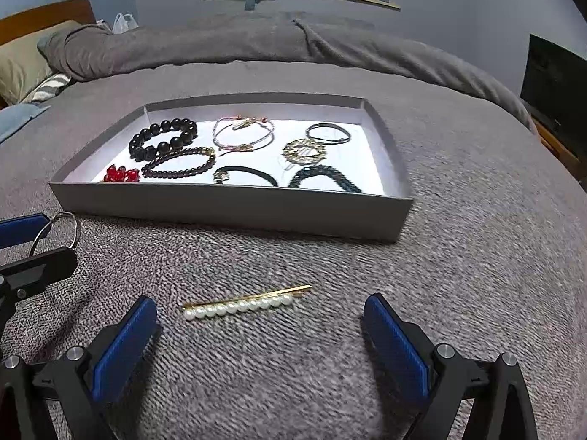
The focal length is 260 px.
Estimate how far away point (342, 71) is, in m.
0.501
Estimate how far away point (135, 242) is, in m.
0.169
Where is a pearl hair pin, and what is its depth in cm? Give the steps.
Position in the image: (283, 297)
Edge pixels: (184, 313), (300, 294)
Size in the image = √((300 − 184)² + (313 − 294)²) = 118 px
Real size ≈ 6.2 cm
Distance = focal length × real size ÷ size in the image = 260 × 6.2 ÷ 118 = 13.7 cm
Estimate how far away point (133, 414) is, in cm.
8.6
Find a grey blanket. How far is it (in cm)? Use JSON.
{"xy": [86, 52], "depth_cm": 69.5}
